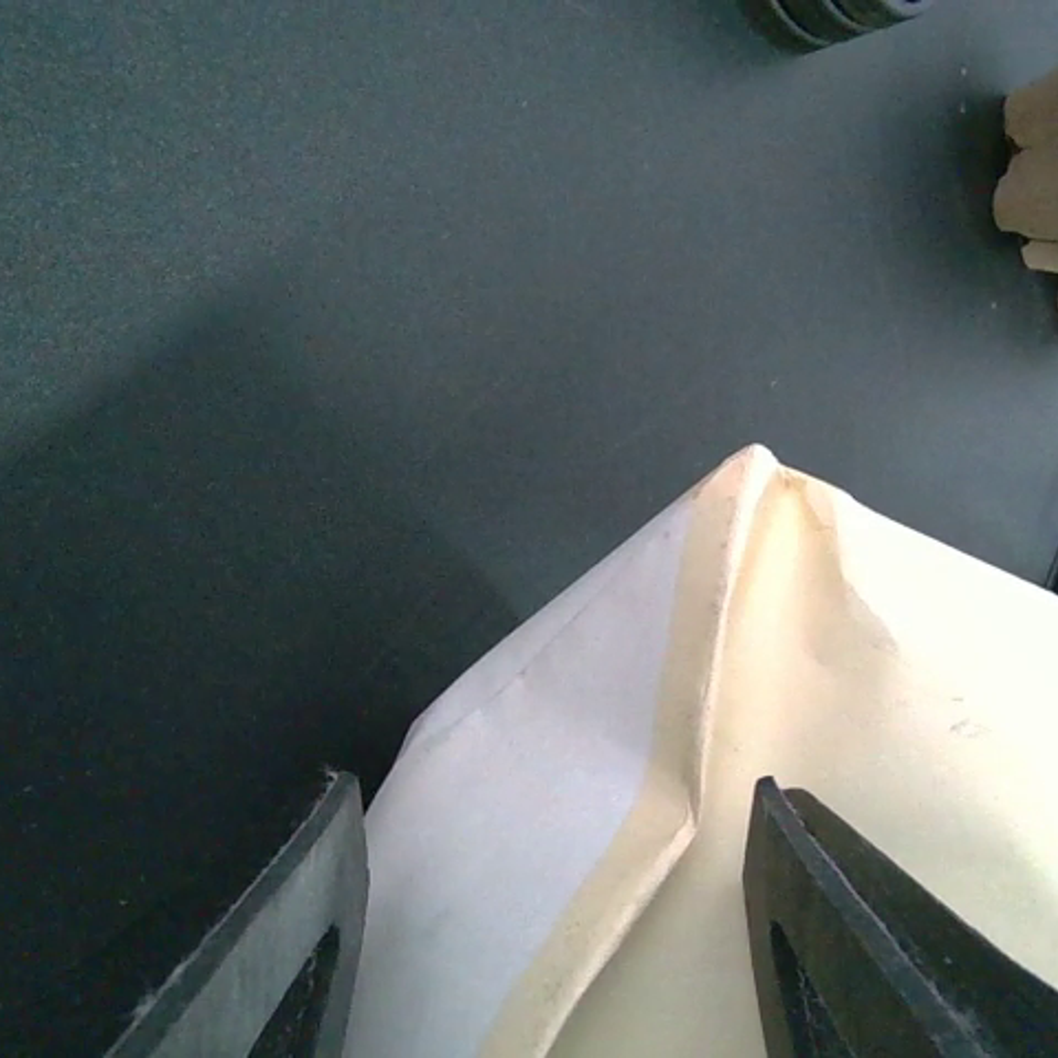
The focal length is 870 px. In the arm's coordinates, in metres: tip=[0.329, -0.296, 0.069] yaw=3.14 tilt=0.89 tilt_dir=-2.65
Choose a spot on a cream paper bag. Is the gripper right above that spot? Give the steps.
Cream paper bag: at (1048, 772)
Where the gripper would land: (560, 833)
Gap right in the image: about 0.040 m
Gap up in the image: about 0.006 m
Image right, in the arm's axes = (cos(yaw), sin(yaw)) = (cos(3.14), sin(3.14)) = (-1.000, 0.002)
Image up, in the arm's axes = (-sin(yaw), cos(yaw)) = (-0.002, -1.000)
Move = gap right * image right + gap up * image up = 0.040 * (-1.000, 0.002) + 0.006 * (-0.002, -1.000) = (-0.040, -0.006) m
Target = tip + move = (0.329, -0.296) + (-0.040, -0.006) = (0.289, -0.302) m
Length of the move = sqrt((-0.040)^2 + (-0.006)^2) = 0.040 m
Lined up (within 0.02 m)? 0.040 >= 0.02, so no
